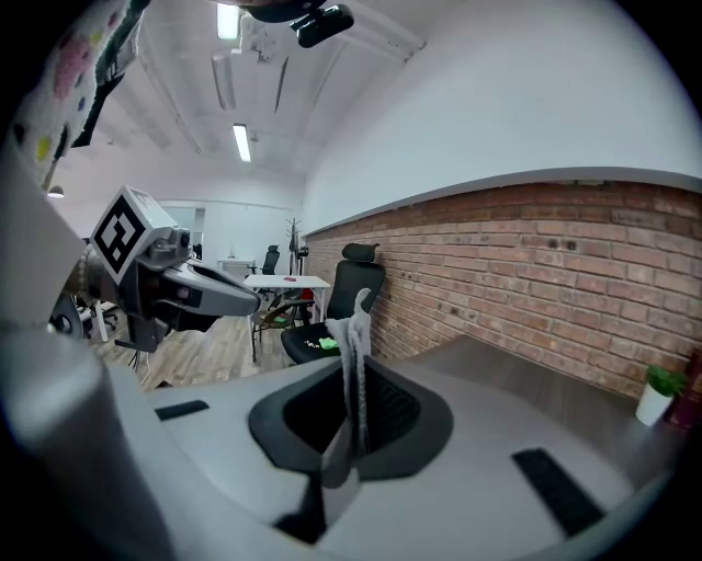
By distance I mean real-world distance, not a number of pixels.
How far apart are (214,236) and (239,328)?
3.194m

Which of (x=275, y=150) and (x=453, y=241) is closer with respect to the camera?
(x=453, y=241)

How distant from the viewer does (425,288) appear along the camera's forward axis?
929mm

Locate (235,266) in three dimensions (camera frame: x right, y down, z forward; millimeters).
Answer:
(-3141, -221, 3785)

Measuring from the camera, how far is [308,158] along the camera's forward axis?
10.810 feet

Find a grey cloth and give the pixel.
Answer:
[353,329]

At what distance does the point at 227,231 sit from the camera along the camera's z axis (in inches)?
144.76

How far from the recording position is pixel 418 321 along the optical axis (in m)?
0.960

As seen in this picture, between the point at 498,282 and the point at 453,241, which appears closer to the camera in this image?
the point at 498,282

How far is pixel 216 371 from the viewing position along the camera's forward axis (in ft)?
3.579

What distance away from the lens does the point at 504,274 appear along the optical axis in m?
0.547

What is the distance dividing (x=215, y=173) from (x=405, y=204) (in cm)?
513.6

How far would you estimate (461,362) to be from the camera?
0.464 m

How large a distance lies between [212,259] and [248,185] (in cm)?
218.7

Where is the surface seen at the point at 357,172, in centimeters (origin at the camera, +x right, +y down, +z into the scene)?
(1.6, -98.3, 143.8)

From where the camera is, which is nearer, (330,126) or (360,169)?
(360,169)

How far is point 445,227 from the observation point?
0.804 metres

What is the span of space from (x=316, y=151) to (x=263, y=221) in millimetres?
2250
